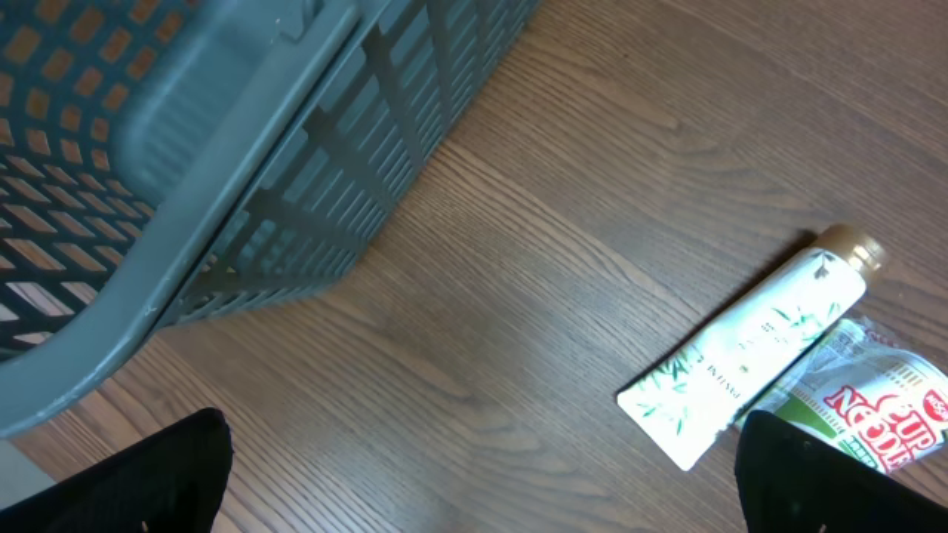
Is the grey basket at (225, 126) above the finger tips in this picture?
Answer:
Yes.
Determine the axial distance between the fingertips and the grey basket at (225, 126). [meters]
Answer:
0.073 meters from the fingertips.
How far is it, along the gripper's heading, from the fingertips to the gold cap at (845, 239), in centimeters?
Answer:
Close to 25.2 centimeters.
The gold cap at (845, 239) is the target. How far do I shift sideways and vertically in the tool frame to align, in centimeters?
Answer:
The sideways and vertical offset from the gripper's axis to the gold cap at (845, 239) is 26.9 centimeters to the right and 6.2 centimeters down.
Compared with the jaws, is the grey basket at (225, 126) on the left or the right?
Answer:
Confirmed: left.
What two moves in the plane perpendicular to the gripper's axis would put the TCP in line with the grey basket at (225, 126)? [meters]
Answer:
The gripper should go 0.072 meters to the left and 0.048 meters up.
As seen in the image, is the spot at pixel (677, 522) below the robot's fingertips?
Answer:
Yes.
